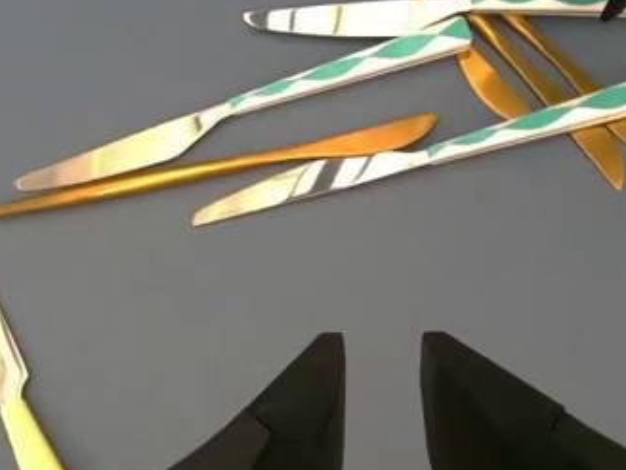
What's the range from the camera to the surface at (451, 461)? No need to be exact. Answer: 9 centimetres
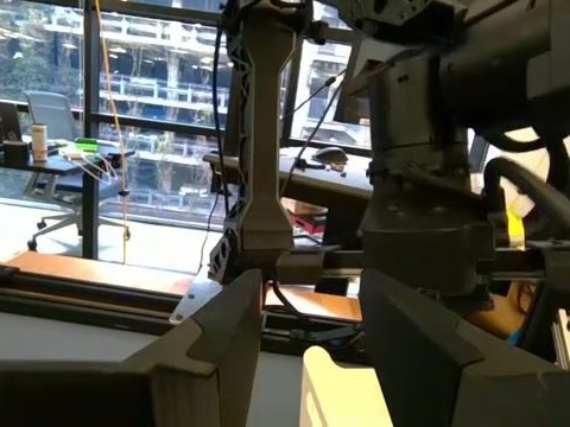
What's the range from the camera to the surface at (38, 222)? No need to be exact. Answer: 287 centimetres
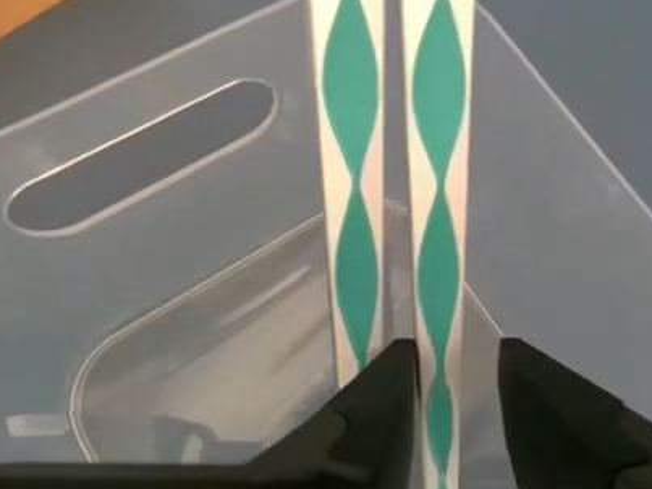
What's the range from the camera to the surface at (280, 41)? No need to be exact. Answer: 20 centimetres
